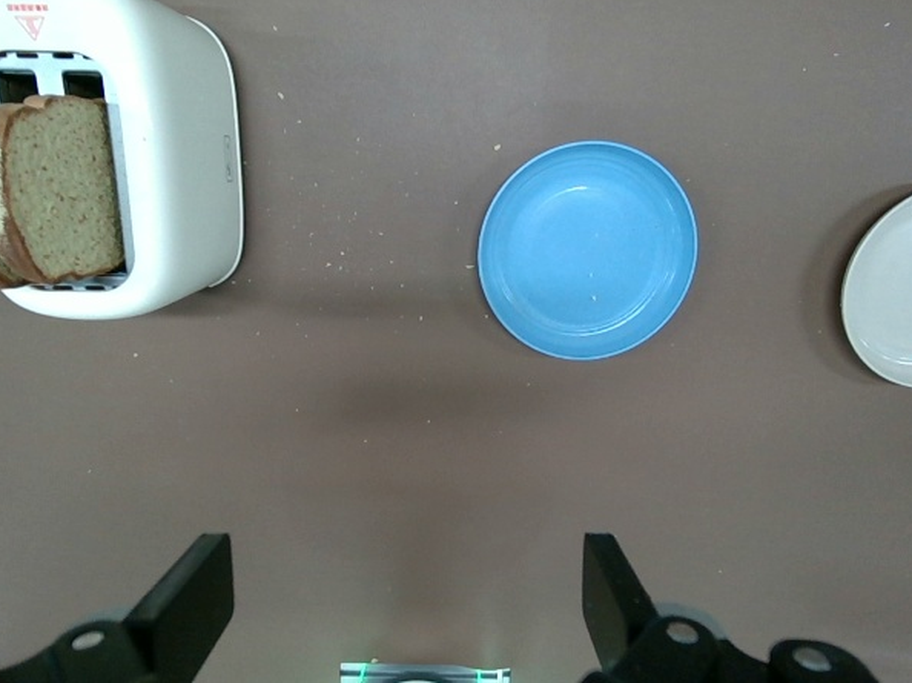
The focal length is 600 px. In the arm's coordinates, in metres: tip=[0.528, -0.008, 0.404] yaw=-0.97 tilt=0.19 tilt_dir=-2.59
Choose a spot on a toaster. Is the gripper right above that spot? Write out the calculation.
Toaster: at (37, 29)
Where the gripper would land: (439, 265)
Offset right in the picture ≈ -0.239 m
Offset up in the picture ≈ 0.181 m
Picture right, in the arm's axes = (cos(yaw), sin(yaw)) = (cos(-0.97), sin(-0.97)) = (0.565, -0.825)
Picture up, in the arm's axes = (-sin(yaw), cos(yaw)) = (0.825, 0.565)
Move = offset right × picture right + offset up × picture up = -0.239 × (0.565, -0.825) + 0.181 × (0.825, 0.565) = (0.014, 0.299) m
Goal = tip + move = (0.528, -0.008) + (0.014, 0.299) = (0.542, 0.291) m
Distance to move = √(0.014² + 0.299²) = 0.299 m
Lined up (within 0.02 m)? 0.299 ≥ 0.02, so no
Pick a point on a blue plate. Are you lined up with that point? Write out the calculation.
Blue plate: at (590, 234)
Where the gripper would land: (439, 265)
Offset right in the picture ≈ 0.139 m
Offset up in the picture ≈ 0.028 m
Picture right, in the arm's axes = (cos(yaw), sin(yaw)) = (cos(-0.97), sin(-0.97)) = (0.565, -0.825)
Picture up, in the arm's axes = (-sin(yaw), cos(yaw)) = (0.825, 0.565)
Move = offset right × picture right + offset up × picture up = 0.139 × (0.565, -0.825) + 0.028 × (0.825, 0.565) = (0.102, -0.099) m
Goal = tip + move = (0.528, -0.008) + (0.102, -0.099) = (0.630, -0.107) m
Distance to move = √(0.102² + (-0.099)²) = 0.142 m
Lined up (within 0.02 m)? 0.142 ≥ 0.02, so no
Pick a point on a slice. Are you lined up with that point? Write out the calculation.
Slice: at (45, 169)
Where the gripper would land: (439, 265)
Offset right in the picture ≈ -0.220 m
Offset up in the picture ≈ 0.099 m
Picture right, in the arm's axes = (cos(yaw), sin(yaw)) = (cos(-0.97), sin(-0.97)) = (0.565, -0.825)
Picture up, in the arm's axes = (-sin(yaw), cos(yaw)) = (0.825, 0.565)
Move = offset right × picture right + offset up × picture up = -0.220 × (0.565, -0.825) + 0.099 × (0.825, 0.565) = (-0.043, 0.237) m
Goal = tip + move = (0.528, -0.008) + (-0.043, 0.237) = (0.485, 0.229) m
Distance to move = √((-0.043)² + 0.237²) = 0.241 m
Lined up (within 0.02 m)? 0.241 ≥ 0.02, so no
